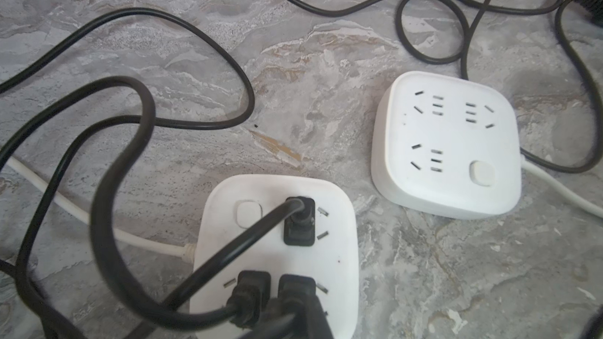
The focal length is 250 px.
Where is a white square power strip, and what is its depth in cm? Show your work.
Position in the image: (446, 155)
Opposite edges: (438, 215), (460, 79)
Size in the image = sqrt((460 - 438)**2 + (215 - 79)**2) = 138 px
Real size ~ 9.7 cm
Depth = focal length * real size / size in the image = 250 * 9.7 / 138 = 17.6 cm
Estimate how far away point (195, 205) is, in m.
0.18
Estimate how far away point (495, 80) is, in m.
0.22
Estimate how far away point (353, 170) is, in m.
0.19
